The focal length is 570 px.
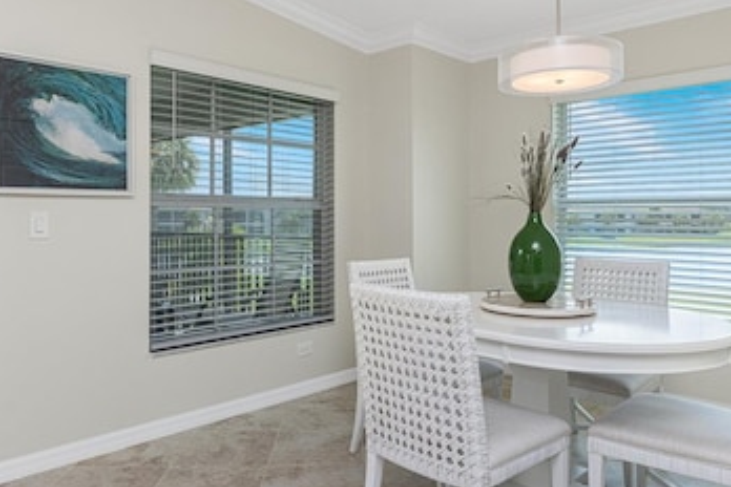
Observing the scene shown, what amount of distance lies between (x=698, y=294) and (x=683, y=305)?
0.36 ft

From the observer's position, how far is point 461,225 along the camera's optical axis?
4498 mm

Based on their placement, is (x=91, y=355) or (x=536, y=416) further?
(x=91, y=355)

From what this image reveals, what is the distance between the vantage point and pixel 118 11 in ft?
9.21

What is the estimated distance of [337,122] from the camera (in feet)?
13.3

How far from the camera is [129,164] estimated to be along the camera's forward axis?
288cm

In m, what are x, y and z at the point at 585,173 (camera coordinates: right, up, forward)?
(1.53, 0.50, 3.96)

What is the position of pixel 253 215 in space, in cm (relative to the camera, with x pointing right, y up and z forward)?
(-71, 19, 362)

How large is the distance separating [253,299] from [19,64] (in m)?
1.83

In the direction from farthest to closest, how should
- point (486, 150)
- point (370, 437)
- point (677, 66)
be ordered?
1. point (486, 150)
2. point (677, 66)
3. point (370, 437)

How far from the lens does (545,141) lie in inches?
93.3

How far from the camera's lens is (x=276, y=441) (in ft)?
9.94

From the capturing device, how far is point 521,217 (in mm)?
4273

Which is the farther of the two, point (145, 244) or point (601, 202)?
point (601, 202)

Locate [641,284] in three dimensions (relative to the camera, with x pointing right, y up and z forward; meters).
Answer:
(1.43, -0.20, 2.98)

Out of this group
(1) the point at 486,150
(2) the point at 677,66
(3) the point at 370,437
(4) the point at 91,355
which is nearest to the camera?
(3) the point at 370,437

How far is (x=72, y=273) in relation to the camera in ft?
8.88

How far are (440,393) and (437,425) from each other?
4.3 inches

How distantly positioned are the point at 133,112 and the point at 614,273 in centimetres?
267

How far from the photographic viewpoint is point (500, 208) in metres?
4.36

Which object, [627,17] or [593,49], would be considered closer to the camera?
[593,49]

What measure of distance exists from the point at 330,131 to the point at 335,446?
6.96 ft

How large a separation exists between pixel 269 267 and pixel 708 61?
2.99m
